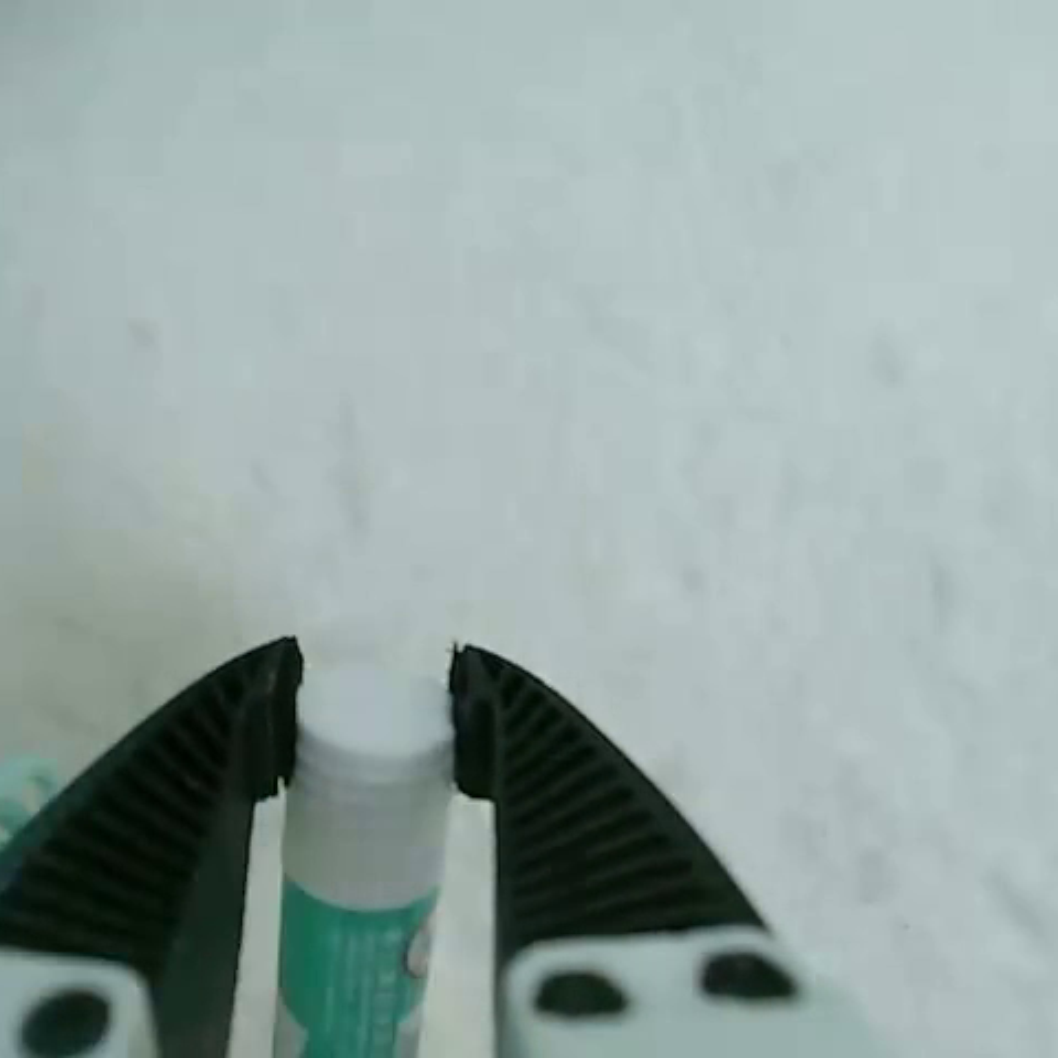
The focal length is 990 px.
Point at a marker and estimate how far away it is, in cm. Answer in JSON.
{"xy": [369, 884], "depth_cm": 13.1}
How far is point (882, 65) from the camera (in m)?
0.25
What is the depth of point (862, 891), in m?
0.22
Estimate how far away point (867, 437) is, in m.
0.24
